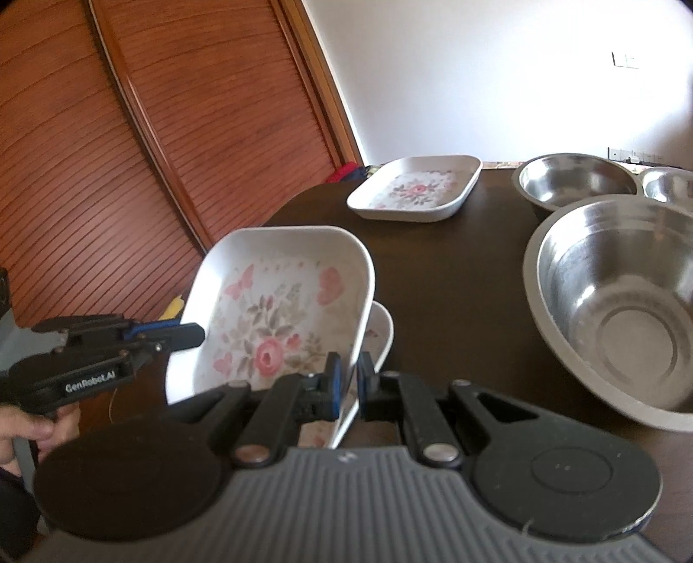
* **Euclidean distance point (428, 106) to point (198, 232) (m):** 1.7
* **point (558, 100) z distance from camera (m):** 1.3
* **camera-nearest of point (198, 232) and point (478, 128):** point (198, 232)
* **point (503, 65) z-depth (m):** 1.4
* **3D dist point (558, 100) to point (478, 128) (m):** 0.6
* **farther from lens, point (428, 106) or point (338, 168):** point (428, 106)
